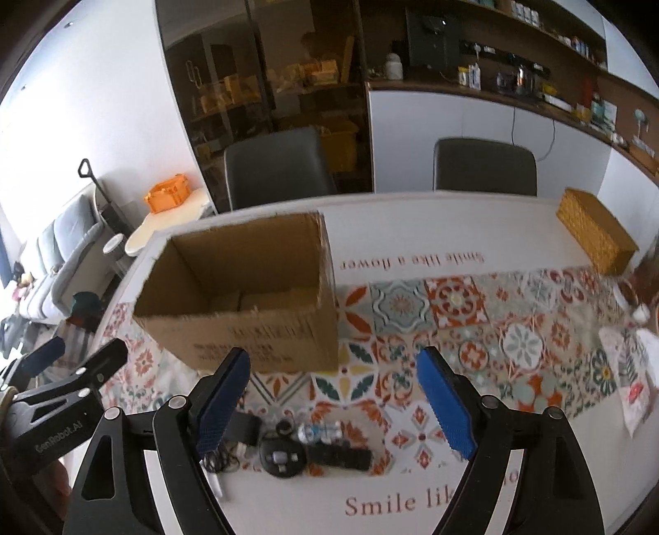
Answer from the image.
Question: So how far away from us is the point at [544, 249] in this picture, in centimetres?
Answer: 41.8 centimetres

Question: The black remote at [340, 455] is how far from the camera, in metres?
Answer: 0.225 metres

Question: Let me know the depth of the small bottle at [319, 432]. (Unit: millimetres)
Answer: 251 millimetres

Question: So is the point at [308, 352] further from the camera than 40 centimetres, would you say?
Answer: no

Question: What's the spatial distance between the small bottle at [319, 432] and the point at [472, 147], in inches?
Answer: 28.5 inches

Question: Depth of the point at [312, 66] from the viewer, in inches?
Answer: 32.7 inches

